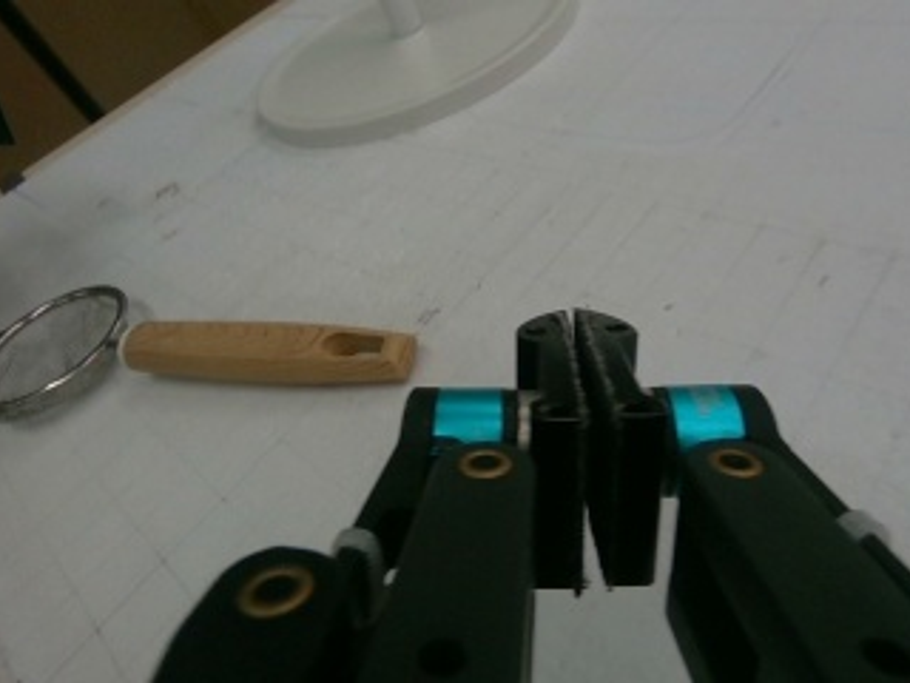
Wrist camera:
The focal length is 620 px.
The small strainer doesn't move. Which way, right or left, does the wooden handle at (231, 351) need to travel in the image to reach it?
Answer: Left.
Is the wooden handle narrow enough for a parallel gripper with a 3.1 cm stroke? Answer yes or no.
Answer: Yes.
